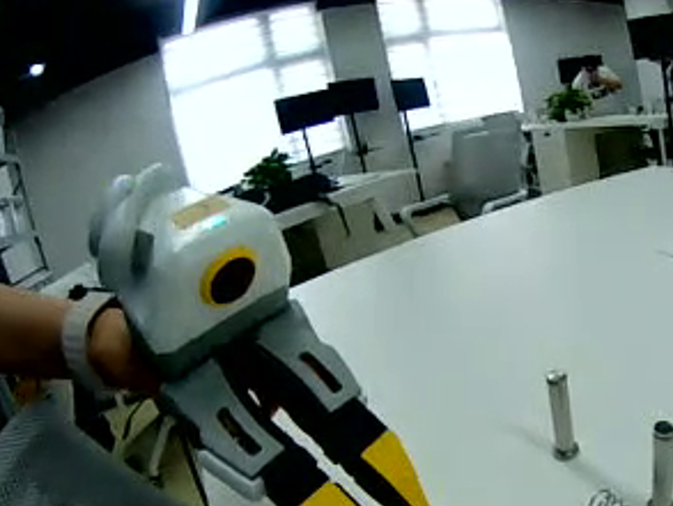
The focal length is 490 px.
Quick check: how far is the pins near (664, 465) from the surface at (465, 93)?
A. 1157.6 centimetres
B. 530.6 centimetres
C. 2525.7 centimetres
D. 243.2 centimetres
B.
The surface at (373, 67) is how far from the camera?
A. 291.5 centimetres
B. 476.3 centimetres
B.
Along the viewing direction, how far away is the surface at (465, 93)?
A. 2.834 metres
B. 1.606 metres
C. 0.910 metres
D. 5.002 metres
D.
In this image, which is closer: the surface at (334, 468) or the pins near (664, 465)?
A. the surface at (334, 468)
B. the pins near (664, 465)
B.
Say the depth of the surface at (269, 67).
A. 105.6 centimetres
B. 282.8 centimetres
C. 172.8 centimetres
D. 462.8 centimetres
D.
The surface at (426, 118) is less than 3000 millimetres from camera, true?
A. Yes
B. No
B.
